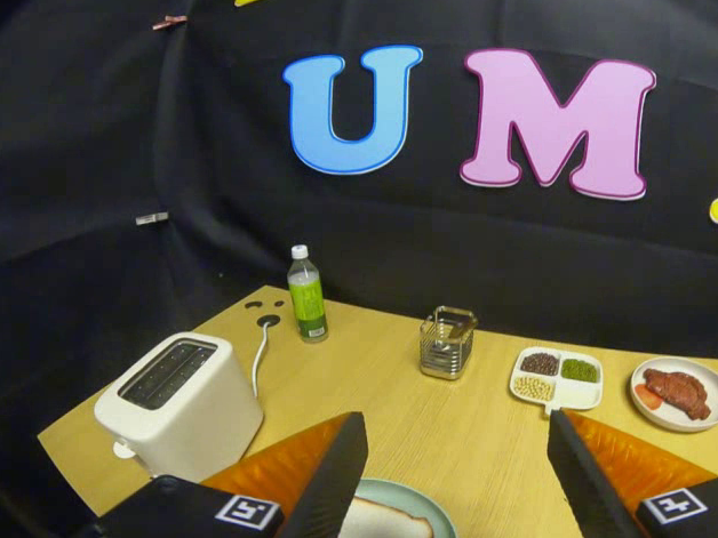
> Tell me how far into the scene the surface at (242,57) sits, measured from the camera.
The surface at (242,57) sits about 809 mm away.
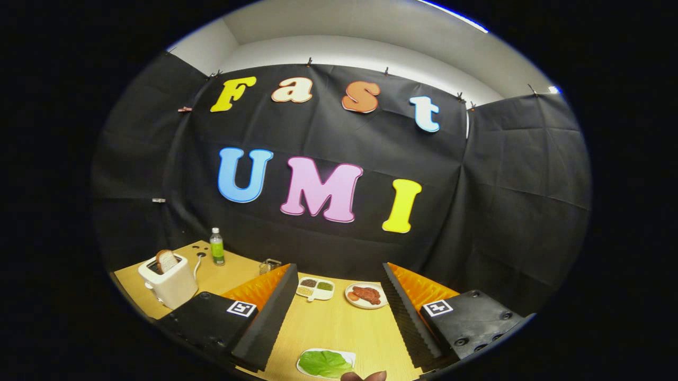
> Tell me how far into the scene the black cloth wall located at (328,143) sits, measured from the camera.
The black cloth wall located at (328,143) sits about 771 mm away.
